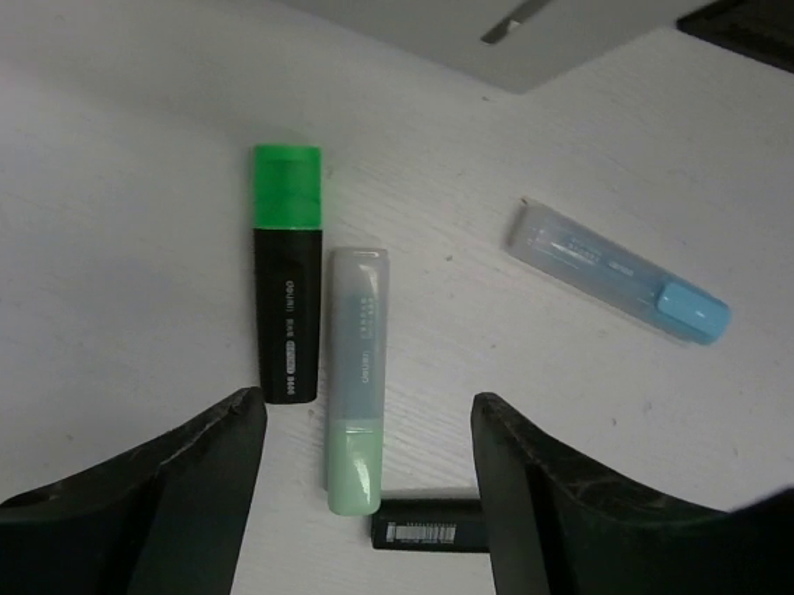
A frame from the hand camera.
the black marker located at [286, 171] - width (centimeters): 2.6
